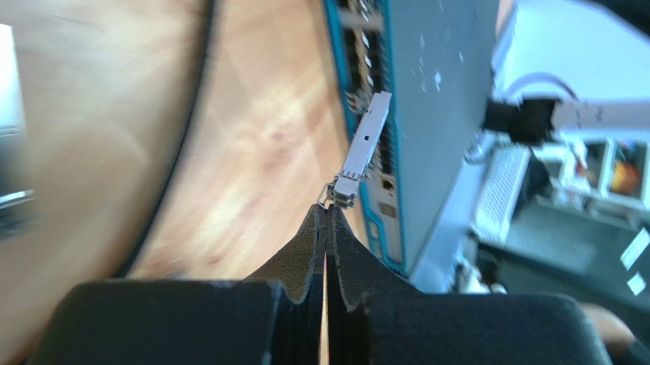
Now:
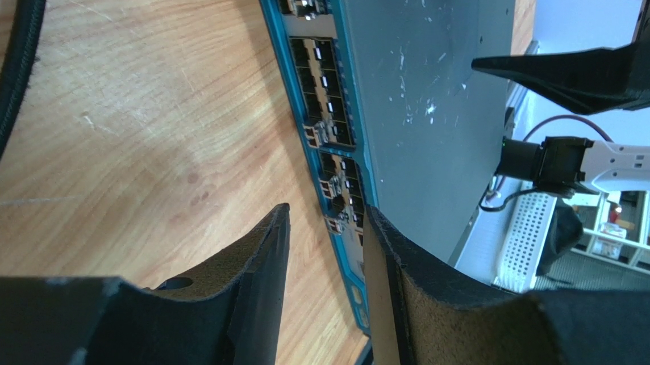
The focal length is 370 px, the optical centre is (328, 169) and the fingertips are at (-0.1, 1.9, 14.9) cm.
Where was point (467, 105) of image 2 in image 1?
[463, 72]
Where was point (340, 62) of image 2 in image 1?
[383, 48]
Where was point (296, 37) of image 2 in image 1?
[349, 29]
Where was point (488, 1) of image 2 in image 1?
out of view
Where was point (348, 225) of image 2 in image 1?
[373, 172]
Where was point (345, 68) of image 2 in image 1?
[387, 53]
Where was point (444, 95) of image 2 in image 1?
[447, 66]
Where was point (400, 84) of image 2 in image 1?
[419, 59]
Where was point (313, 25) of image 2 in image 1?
[366, 22]
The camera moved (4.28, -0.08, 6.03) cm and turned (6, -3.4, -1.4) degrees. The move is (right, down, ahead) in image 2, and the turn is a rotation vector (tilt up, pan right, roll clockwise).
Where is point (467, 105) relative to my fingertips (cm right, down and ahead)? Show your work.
Same point in image 1: (463, 72)
Lens distortion: small
Corrected for the turn = (463, 72) rotated by (-6, 3.4, 1.4) degrees = (487, 114)
Shift in x = 487 - 467 = 20 px
Pixels from centre = 487 - 328 = 159 px
Depth = (focal length * move right - pixels from centre * move ahead) / shift = (370 * 4.28 - 159 * 6.03) / 20 = (1583.6 - 958.77) / 20 = 624.83 / 20 = 31.2 cm
Right of the camera = (x - centre x) * depth / focal length = (467 - 328) * 31.2 / 370 = 11.7 cm
Down from the camera = (y - centre y) * depth / focal length = (105 - 169) * 31.2 / 370 = -5.4 cm
Offset = (right, down, depth) - fingertips = (11.7, -5.4, 31.2) - (-0.1, 1.9, 14.9) = (11.8, -7.3, 16.3) cm
Is that point where the fingertips would close? no
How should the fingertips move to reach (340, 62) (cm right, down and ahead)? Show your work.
Same point in image 1: (383, 48)
Lens distortion: small
Corrected for the turn = (383, 48) rotated by (-6, 3.4, 1.4) degrees = (406, 90)
Shift in x = 406 - 340 = 66 px
Pixels from centre = 406 - 328 = 78 px
Depth = (focal length * move right - pixels from centre * move ahead) / shift = (370 * 4.28 - 78 * 6.03) / 66 = (1583.6 - 470.34) / 66 = 1113.26 / 66 = 16.9 cm
Right of the camera = (x - centre x) * depth / focal length = (340 - 328) * 16.9 / 370 = 0.5 cm
Down from the camera = (y - centre y) * depth / focal length = (62 - 169) * 16.9 / 370 = -4.9 cm
Offset = (right, down, depth) - fingertips = (0.5, -4.9, 16.9) - (-0.1, 1.9, 14.9) = (0.6, -6.8, 2.0) cm
Is that point where the fingertips would close? no
